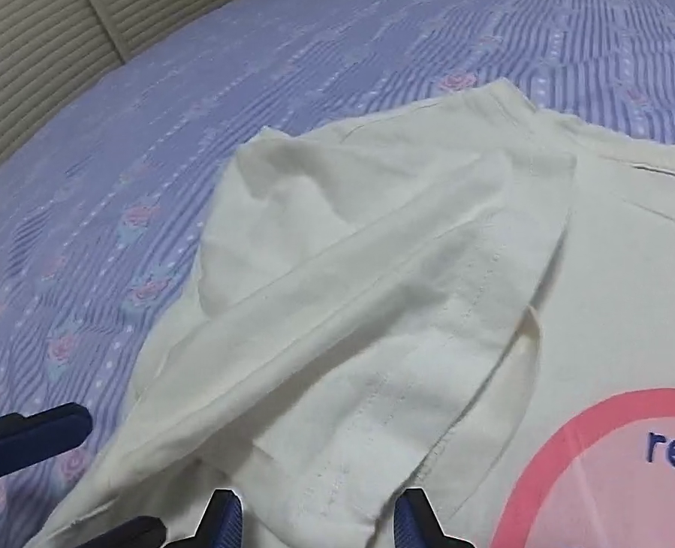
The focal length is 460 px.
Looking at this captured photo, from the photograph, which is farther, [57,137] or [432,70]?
[57,137]

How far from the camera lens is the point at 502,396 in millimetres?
118

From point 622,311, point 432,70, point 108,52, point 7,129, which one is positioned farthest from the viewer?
point 108,52

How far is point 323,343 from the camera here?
132mm

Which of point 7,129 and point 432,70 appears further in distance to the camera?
point 7,129

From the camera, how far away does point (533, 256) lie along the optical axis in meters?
0.139

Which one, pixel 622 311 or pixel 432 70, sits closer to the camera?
pixel 622 311

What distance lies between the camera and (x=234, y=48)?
19.31 inches

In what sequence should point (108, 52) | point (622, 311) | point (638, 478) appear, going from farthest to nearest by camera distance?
point (108, 52) > point (622, 311) > point (638, 478)

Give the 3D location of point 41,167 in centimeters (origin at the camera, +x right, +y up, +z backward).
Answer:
(-33.8, 14.4, -45.6)

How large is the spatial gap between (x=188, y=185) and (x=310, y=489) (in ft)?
0.659

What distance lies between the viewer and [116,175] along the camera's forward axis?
32.2 cm

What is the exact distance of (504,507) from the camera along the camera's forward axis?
100mm

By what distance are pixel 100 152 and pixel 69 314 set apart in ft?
0.738

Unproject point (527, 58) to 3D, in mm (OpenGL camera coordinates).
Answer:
(121, 145, -261)

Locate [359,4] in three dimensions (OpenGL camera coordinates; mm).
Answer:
(29, 326, -487)

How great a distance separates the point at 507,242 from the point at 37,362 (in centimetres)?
22.9

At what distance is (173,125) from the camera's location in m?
0.351

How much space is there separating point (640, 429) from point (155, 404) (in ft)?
0.465

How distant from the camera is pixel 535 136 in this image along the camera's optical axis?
0.185 meters

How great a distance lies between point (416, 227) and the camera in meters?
0.150

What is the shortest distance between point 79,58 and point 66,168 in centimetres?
121.0

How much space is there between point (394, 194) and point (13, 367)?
22.0 cm
